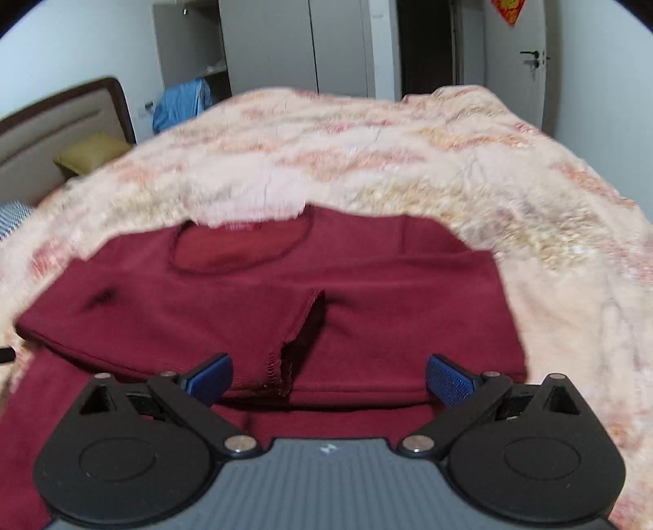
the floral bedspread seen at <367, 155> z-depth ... 51 cm
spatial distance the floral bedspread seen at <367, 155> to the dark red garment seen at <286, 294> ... 39 cm
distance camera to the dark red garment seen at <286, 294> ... 22 cm
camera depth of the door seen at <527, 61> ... 124 cm
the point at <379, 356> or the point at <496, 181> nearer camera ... The point at <379, 356>
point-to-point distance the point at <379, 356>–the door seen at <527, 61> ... 222 cm
